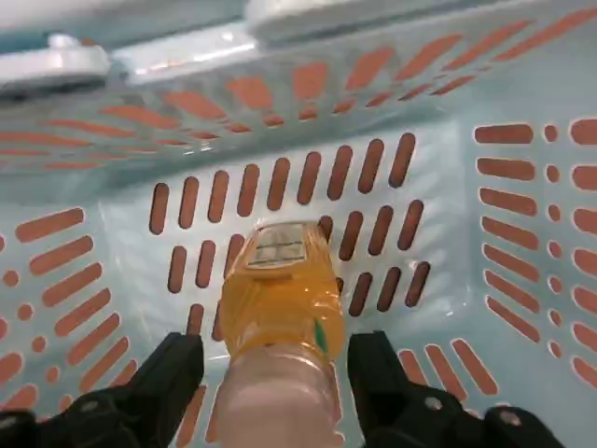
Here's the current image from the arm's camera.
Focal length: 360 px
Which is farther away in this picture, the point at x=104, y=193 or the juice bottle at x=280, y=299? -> the point at x=104, y=193
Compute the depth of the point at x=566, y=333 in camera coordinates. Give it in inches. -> ~7 inches
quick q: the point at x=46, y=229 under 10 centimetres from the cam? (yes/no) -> no
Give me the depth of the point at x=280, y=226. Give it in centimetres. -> ~25 centimetres
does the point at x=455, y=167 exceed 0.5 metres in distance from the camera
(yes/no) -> no
